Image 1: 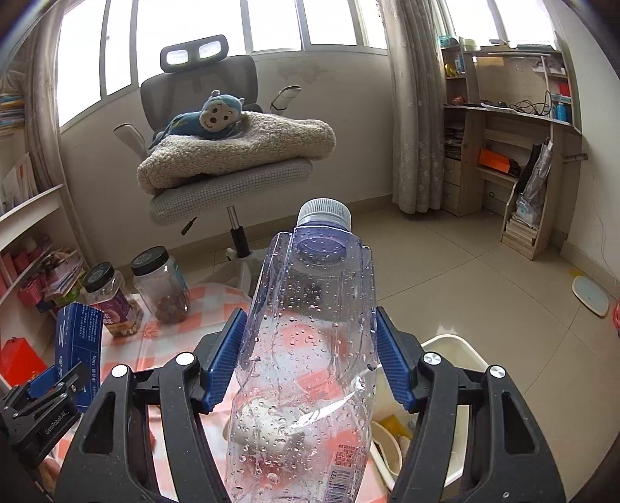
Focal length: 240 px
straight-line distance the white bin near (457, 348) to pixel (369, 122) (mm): 1352
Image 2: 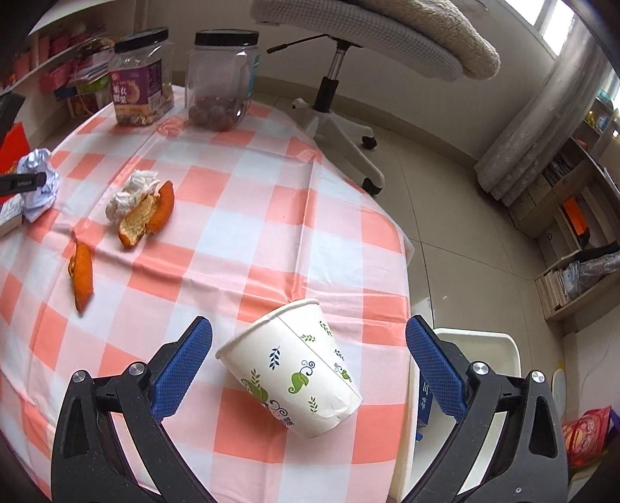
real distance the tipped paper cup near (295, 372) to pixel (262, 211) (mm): 173
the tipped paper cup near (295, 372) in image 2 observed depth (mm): 125
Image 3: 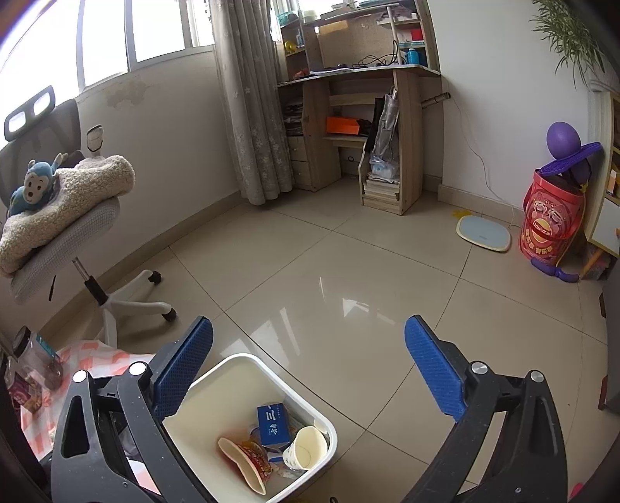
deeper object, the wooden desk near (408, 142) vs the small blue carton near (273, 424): wooden desk
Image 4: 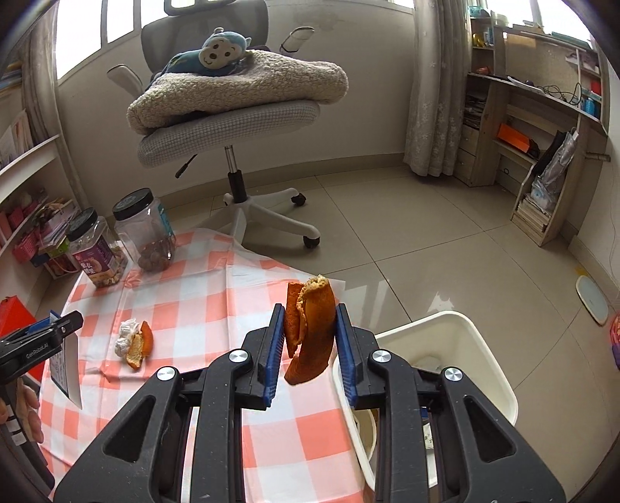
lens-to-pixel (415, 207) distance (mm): 1025
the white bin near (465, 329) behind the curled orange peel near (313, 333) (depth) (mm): 190
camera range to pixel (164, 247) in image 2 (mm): 197
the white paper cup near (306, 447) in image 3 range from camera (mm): 299
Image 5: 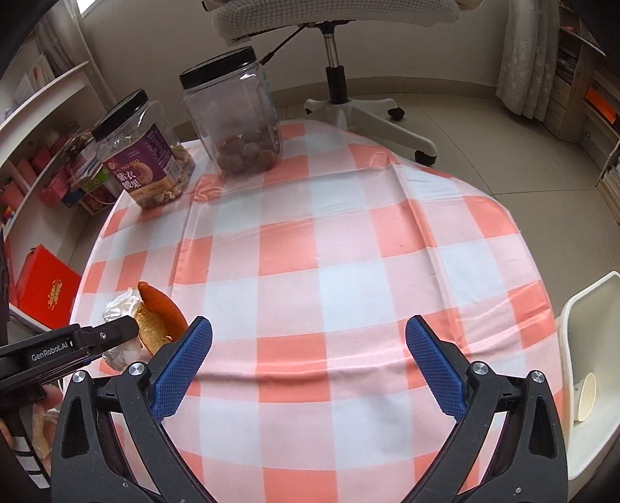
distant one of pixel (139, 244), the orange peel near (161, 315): pixel (139, 244)
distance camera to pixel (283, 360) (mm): 167
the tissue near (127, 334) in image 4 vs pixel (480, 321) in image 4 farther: pixel (480, 321) in image 4
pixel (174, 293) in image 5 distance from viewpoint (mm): 214
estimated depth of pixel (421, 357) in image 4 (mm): 350
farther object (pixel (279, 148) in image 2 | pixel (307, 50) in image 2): pixel (307, 50) in image 2
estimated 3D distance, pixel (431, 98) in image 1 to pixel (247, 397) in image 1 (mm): 1478
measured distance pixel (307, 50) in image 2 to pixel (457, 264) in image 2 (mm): 1115
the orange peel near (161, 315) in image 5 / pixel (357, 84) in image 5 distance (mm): 1189
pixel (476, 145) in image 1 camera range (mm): 1116
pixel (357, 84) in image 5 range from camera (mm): 912
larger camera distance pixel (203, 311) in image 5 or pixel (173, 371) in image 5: pixel (203, 311) in image 5
